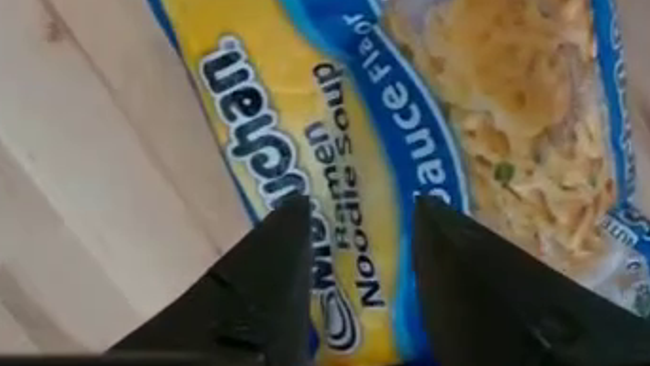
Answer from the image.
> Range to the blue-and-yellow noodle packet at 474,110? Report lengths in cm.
about 13.9 cm
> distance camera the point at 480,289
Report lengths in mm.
about 75 mm
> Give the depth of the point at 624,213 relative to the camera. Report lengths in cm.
about 15.2 cm
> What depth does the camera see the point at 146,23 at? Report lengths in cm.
about 19.6 cm
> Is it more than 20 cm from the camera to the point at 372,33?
no
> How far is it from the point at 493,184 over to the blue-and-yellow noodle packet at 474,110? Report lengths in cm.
about 1.8 cm
